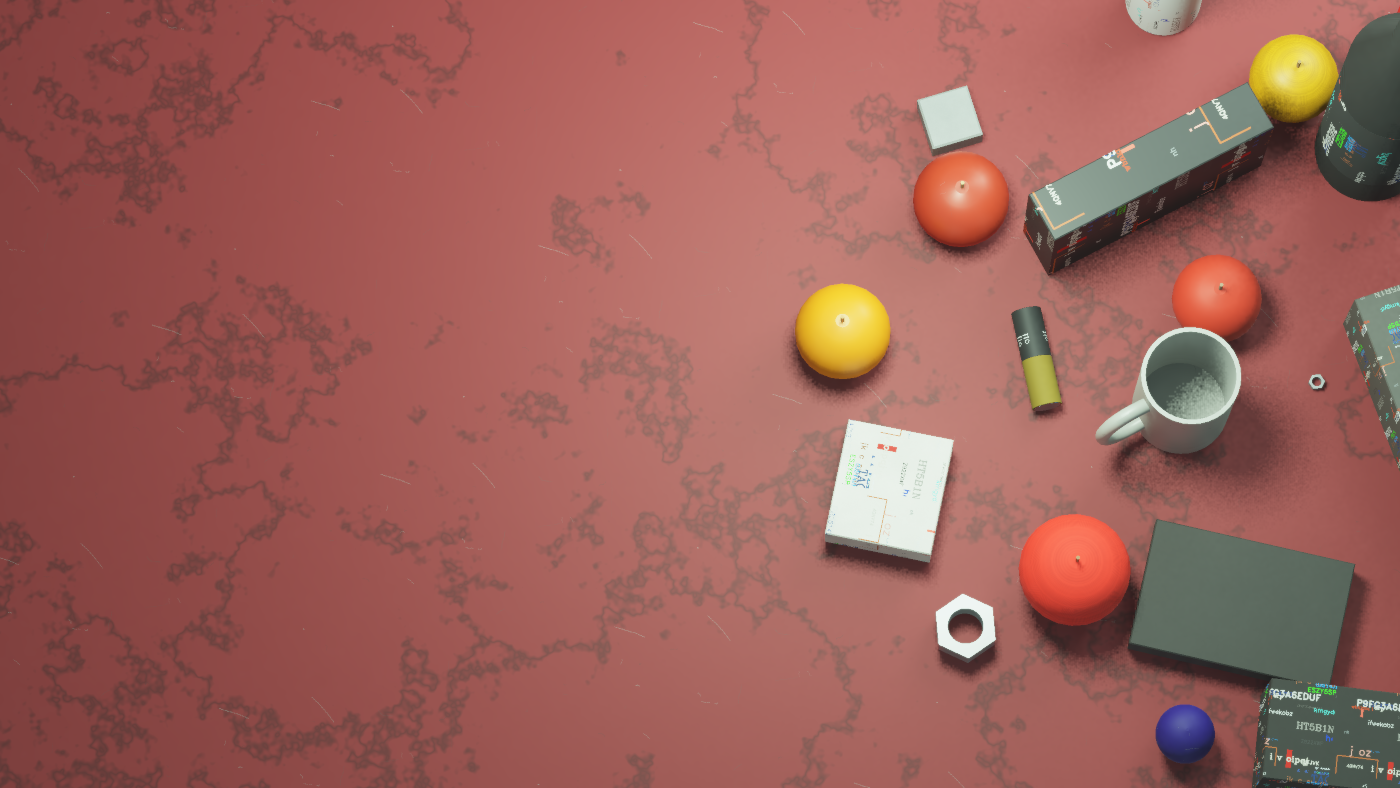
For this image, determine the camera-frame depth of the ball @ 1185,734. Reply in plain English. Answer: I'd say 2.64 m.
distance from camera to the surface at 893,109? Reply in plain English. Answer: The camera is 2.79 m from the surface at 893,109.
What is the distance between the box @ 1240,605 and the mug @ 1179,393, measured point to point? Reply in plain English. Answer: Close to 0.16 m.
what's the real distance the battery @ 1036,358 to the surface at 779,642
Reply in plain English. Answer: About 0.26 m.
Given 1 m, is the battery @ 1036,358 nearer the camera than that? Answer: No
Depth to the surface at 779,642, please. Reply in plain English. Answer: Its depth is about 2.71 m.
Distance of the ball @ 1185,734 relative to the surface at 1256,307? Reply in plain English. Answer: Roughly 0.30 m.
